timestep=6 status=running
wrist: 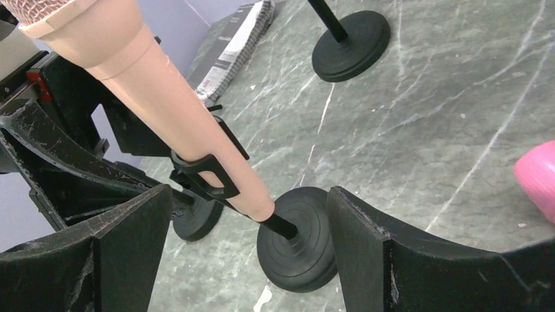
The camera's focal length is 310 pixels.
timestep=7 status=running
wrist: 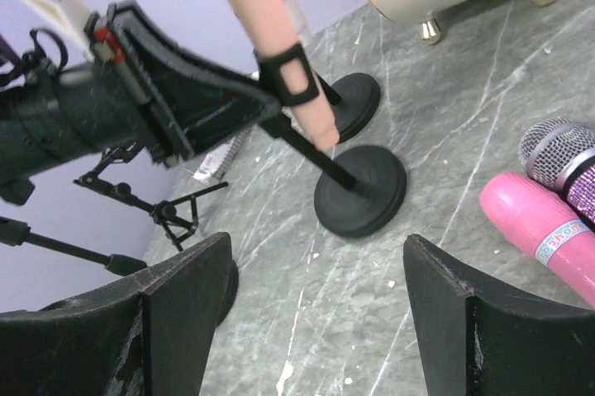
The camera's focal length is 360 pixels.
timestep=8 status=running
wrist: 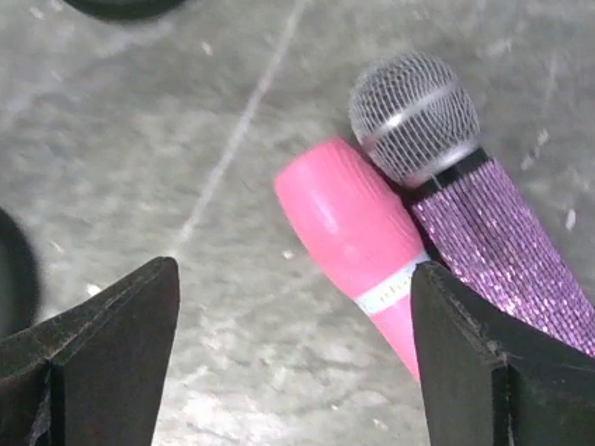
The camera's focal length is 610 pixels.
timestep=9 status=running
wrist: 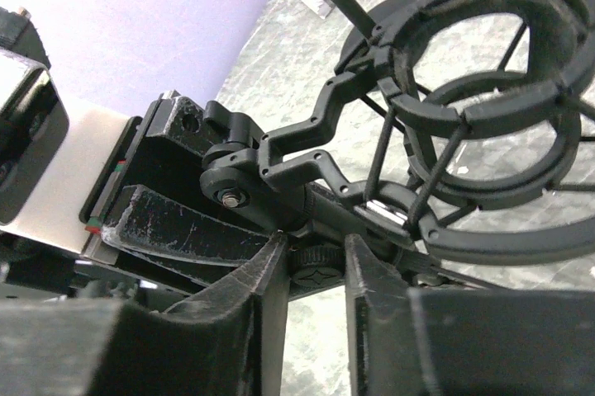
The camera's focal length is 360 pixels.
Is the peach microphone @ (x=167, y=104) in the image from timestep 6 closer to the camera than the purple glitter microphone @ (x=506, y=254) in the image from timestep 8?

Yes.

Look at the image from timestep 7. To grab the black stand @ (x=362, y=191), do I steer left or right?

Right.

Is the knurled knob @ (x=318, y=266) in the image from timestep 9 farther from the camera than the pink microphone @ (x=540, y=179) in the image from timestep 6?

No.

